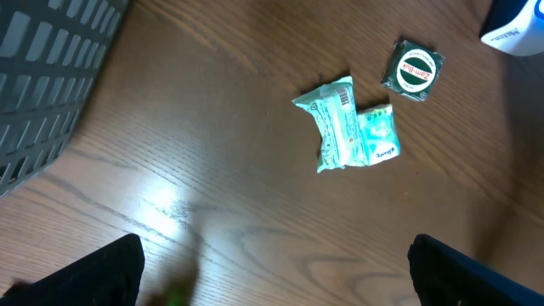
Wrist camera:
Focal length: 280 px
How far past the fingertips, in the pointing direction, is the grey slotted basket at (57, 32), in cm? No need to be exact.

15

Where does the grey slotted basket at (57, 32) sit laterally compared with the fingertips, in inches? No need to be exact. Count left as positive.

+6

